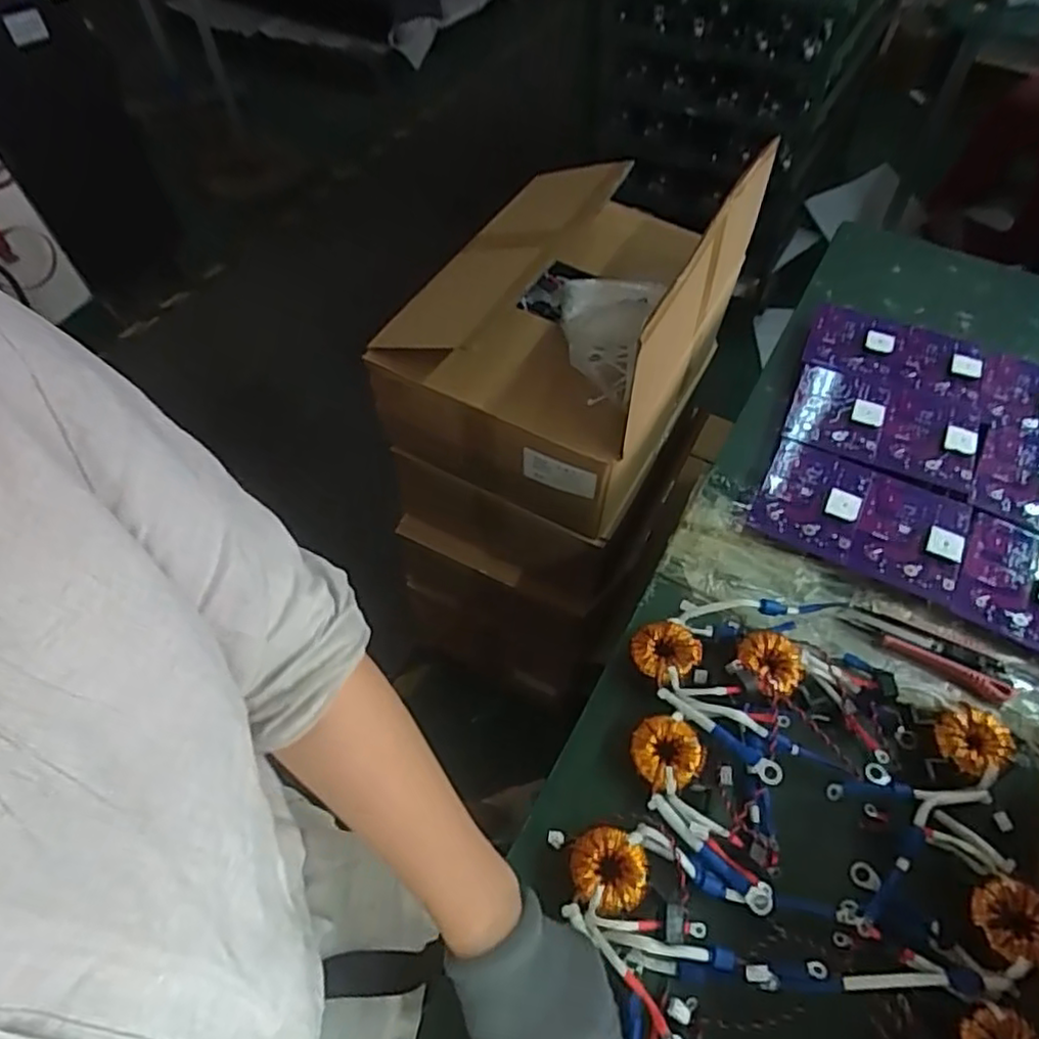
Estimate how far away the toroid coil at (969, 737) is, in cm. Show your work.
Opposite edges: (933, 740), (1015, 741)
Real size ≈ 6.8 cm
Size in the image = √((1015 − 933)² + (741 − 740)²) = 82 px
Focal length ≈ 680 px
Distance from the camera = focal length × real size ÷ size in the image = 680 × 6.8 ÷ 82 = 56.4 cm
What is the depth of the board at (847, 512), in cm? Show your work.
Opposite edges: (761, 483), (962, 557)
Real size ≈ 21.9 cm
Size in the image = √((962 − 761)² + (557 − 483)²) = 214 px
Distance from the camera = focal length × real size ÷ size in the image = 680 × 21.9 ÷ 214 = 69.6 cm
